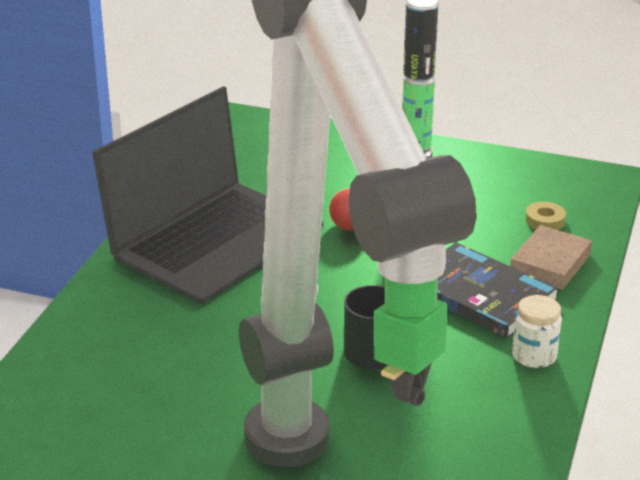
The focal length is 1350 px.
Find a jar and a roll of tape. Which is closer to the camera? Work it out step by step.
Jar: at (537, 331), depth ~ 201.6 cm
Roll of tape: at (548, 211), depth ~ 242.2 cm
Compare the depths: 201.6 < 242.2
Answer: jar
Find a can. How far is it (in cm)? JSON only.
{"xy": [419, 109], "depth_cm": 225.3}
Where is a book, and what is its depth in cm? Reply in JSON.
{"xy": [486, 288], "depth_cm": 219.7}
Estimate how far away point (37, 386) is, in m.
2.018
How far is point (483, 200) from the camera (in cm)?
247.5
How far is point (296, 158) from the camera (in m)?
1.586
